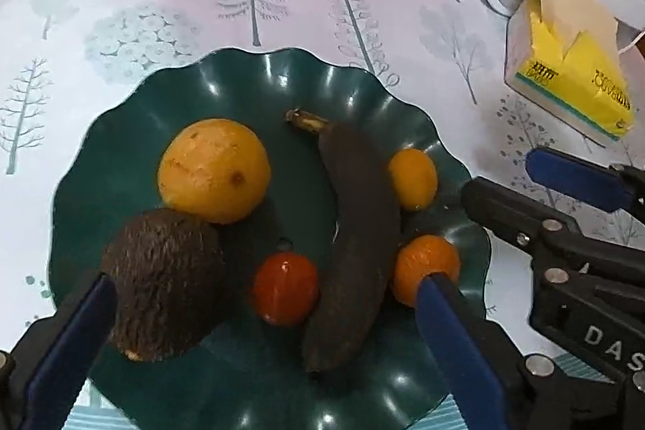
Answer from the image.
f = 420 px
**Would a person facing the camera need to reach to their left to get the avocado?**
no

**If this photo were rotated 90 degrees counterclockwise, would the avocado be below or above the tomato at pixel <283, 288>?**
below

